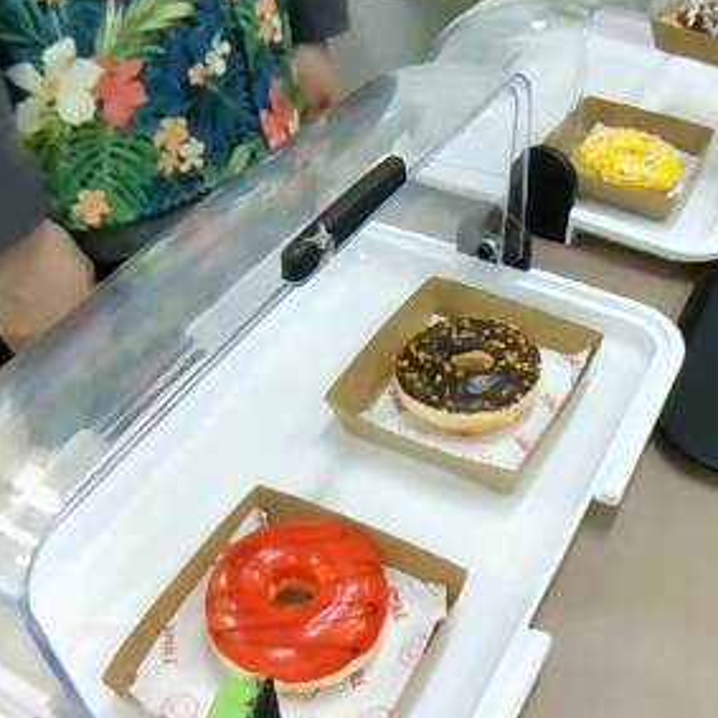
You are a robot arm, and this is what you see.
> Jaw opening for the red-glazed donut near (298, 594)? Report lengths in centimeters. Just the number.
9.1
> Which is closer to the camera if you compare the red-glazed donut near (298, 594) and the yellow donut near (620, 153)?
red-glazed donut
